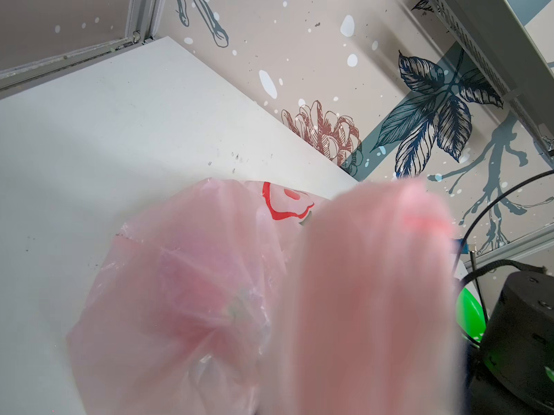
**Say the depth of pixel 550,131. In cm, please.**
38.0

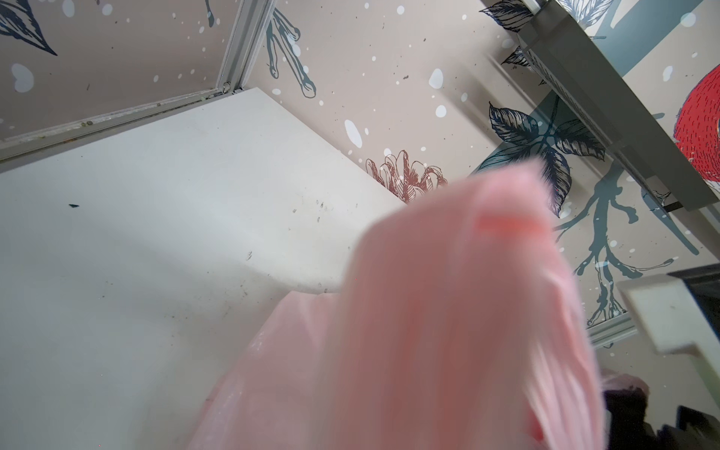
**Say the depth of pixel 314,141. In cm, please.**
55.2

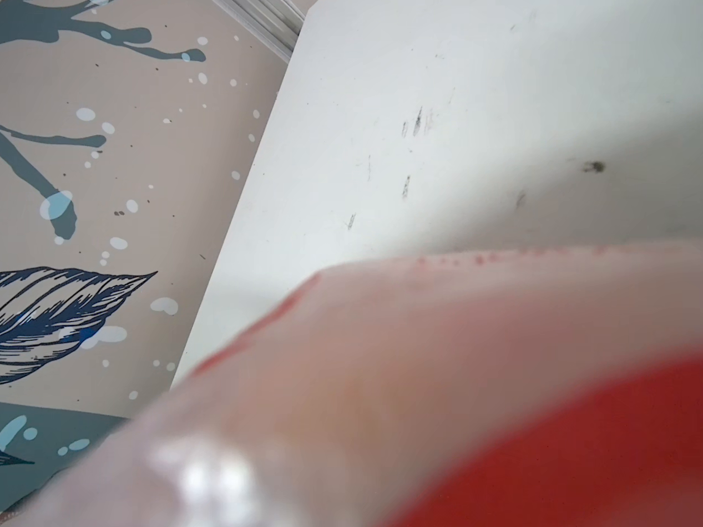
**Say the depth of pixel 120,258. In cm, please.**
37.9

